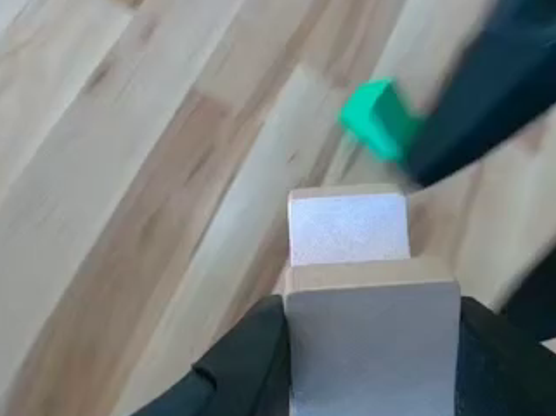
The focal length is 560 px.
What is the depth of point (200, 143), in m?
0.296
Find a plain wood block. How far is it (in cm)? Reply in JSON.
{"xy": [373, 311], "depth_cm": 9.4}
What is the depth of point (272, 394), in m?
0.079
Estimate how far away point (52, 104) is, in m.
0.271
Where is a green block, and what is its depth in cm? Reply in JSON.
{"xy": [376, 118], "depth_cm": 31.7}
